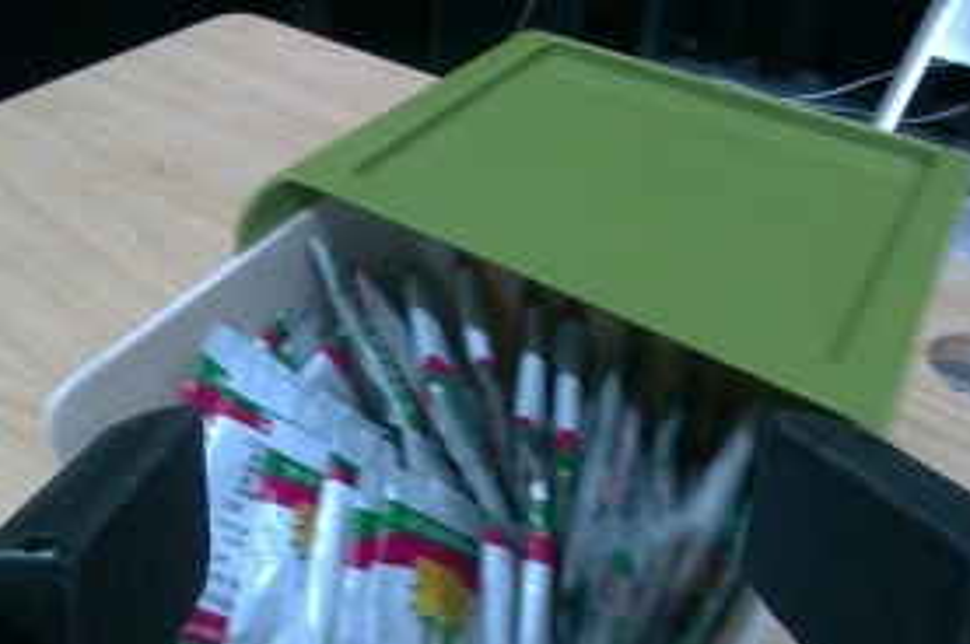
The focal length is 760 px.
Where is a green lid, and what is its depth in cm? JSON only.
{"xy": [639, 176], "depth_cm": 19.7}
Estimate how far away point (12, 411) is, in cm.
30.2
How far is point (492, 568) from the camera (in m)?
0.157
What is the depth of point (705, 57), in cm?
206.1
